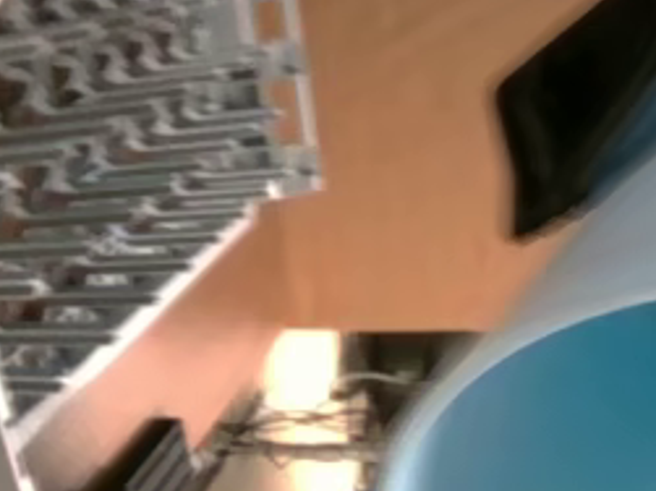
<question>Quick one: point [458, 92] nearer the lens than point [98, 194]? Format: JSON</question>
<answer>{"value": false}</answer>
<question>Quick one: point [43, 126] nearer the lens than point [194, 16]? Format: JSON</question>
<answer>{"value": true}</answer>
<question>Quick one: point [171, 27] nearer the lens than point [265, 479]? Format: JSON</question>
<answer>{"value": true}</answer>
